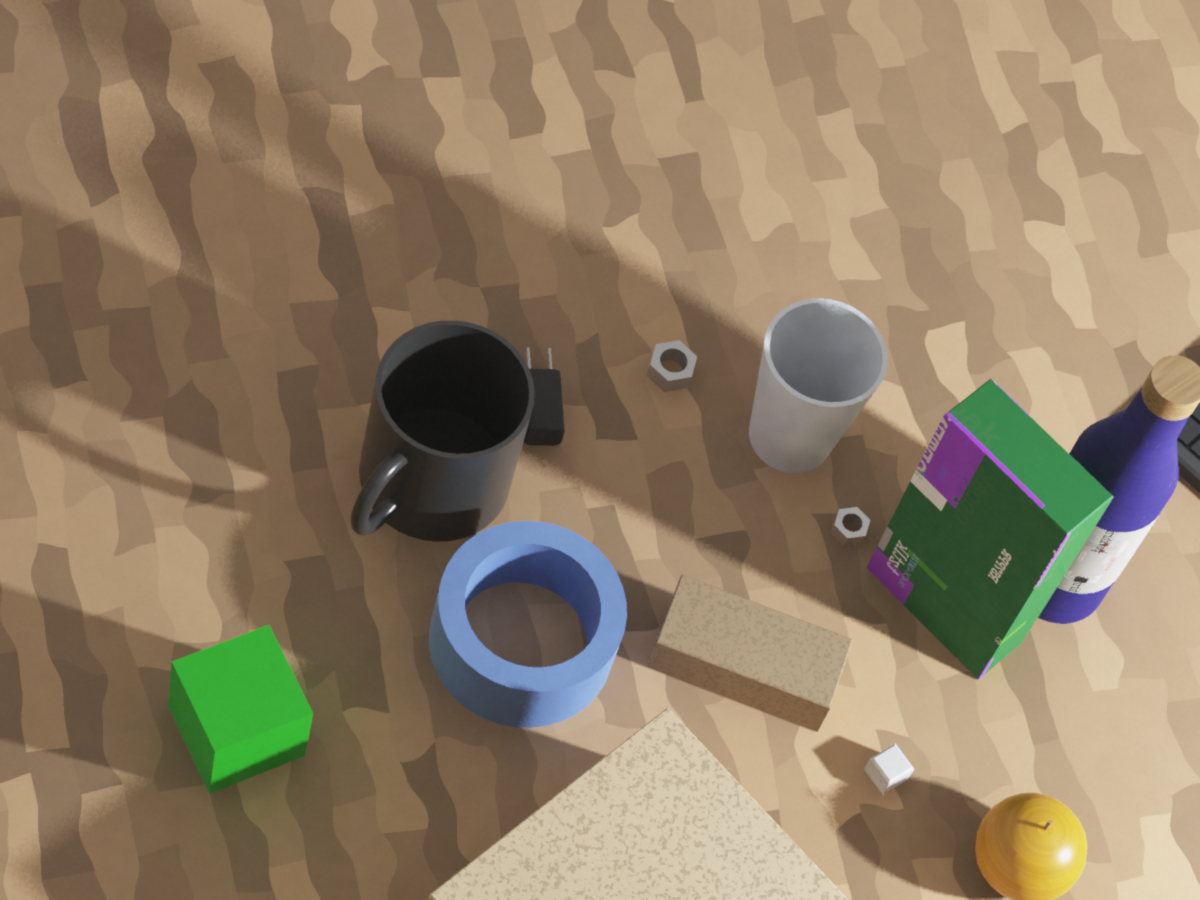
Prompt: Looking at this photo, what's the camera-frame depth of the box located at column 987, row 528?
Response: Around 1.72 m.

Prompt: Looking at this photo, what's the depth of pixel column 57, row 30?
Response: Around 1.94 m.

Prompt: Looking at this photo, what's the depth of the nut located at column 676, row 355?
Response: Around 1.89 m.

